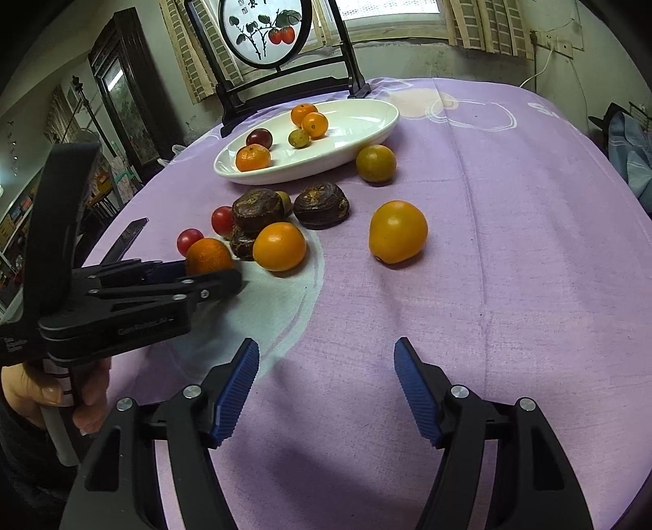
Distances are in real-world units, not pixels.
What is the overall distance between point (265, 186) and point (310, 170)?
0.238ft

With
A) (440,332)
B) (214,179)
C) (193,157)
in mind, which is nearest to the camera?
(440,332)

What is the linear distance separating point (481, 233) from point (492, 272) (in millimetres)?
36

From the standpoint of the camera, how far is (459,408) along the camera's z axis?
2.50 inches

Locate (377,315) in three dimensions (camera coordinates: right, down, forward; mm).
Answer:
(29, 22, 141)

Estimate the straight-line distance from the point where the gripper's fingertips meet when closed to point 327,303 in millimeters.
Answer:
34

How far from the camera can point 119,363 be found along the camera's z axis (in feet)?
0.559

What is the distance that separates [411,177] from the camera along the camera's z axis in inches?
8.49

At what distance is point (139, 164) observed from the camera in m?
1.384

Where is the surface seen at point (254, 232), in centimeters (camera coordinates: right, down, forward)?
(-5.5, -3.4, 18.4)

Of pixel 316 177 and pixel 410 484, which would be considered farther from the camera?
pixel 316 177

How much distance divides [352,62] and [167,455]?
0.632 m

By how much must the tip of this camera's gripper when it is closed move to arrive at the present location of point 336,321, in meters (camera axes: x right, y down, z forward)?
(0.004, -0.011, 0.018)

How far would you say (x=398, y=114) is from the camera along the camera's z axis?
0.241 metres

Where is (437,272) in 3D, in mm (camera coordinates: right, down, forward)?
(69, -3, 148)

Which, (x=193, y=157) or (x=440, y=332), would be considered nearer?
(x=440, y=332)

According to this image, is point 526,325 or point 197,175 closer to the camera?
point 526,325

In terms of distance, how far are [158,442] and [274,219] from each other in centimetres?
18.8

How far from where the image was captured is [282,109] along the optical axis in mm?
496

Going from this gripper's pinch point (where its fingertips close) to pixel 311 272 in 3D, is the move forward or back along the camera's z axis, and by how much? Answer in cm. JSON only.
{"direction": "forward", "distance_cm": 4.6}

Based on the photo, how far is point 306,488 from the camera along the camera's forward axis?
91mm

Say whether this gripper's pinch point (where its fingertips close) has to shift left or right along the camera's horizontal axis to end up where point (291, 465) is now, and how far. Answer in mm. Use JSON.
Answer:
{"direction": "left", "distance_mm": 19}

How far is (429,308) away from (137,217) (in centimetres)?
49.3

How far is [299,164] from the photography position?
0.212 metres

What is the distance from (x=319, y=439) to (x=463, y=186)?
0.219m

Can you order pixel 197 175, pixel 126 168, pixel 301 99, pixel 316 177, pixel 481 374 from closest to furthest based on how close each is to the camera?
pixel 481 374 → pixel 316 177 → pixel 197 175 → pixel 301 99 → pixel 126 168

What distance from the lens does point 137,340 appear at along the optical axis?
90 mm
